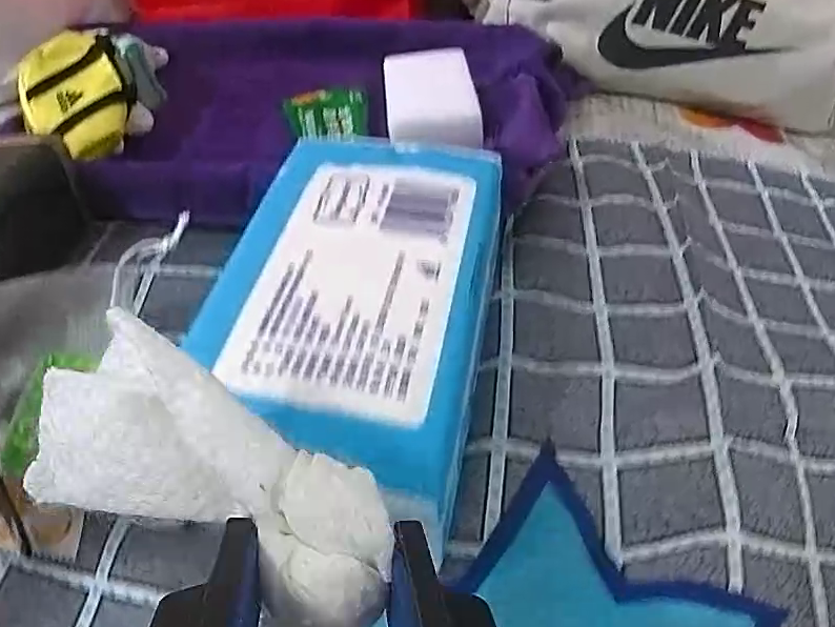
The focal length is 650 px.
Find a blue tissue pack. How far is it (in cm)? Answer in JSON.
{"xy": [364, 300], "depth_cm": 20.3}
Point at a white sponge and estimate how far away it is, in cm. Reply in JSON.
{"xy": [432, 95], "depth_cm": 32.8}
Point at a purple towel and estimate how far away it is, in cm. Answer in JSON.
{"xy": [267, 109], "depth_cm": 40.3}
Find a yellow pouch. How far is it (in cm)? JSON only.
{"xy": [79, 89], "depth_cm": 36.5}
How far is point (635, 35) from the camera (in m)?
0.353
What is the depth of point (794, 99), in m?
0.341
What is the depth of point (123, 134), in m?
0.360
